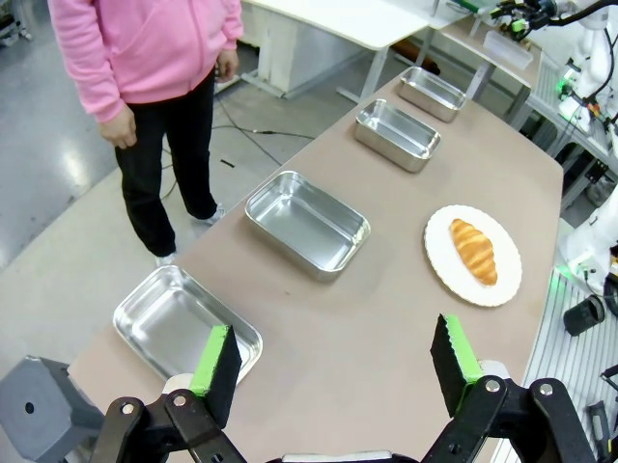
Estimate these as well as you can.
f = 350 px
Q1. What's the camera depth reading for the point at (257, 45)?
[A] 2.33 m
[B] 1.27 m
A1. [A]

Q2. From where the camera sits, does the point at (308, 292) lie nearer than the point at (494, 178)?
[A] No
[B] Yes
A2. [B]

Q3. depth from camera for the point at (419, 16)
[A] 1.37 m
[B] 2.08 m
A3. [A]

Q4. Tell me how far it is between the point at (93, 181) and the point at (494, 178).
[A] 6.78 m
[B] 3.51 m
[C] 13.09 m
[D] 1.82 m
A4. [D]

